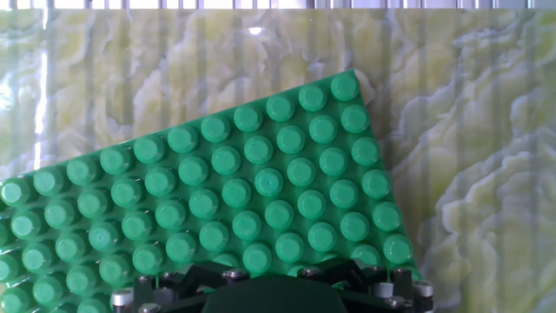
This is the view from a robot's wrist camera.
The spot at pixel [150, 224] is 61 millimetres above the work surface.
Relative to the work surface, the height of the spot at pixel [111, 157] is 65 millimetres.
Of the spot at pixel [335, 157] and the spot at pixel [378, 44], the spot at pixel [378, 44] is lower.
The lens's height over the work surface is 424 millimetres.
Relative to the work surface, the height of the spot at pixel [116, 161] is 65 millimetres.
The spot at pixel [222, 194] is 61 millimetres above the work surface.
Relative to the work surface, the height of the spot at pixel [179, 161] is 57 millimetres.
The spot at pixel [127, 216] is 63 millimetres above the work surface.
